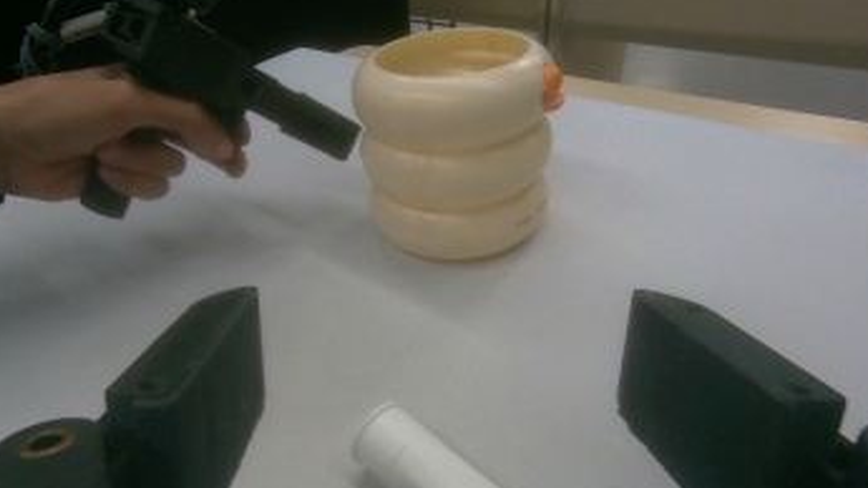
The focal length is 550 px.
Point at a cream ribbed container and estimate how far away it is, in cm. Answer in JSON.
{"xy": [449, 84], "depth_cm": 24.4}
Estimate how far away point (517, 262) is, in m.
0.293
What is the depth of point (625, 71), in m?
1.997
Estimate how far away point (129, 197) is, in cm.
30.1
